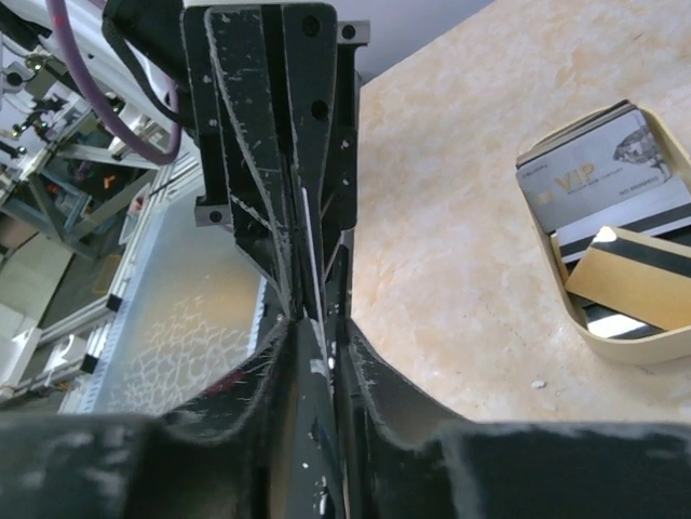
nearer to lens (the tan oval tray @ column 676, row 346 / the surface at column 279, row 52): The surface at column 279, row 52.
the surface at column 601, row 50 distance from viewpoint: 44.9 cm.
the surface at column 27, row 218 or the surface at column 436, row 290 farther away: The surface at column 27, row 218.
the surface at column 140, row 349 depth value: 70.1 cm.
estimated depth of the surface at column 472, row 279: 40.3 cm.
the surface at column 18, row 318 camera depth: 387.2 cm.
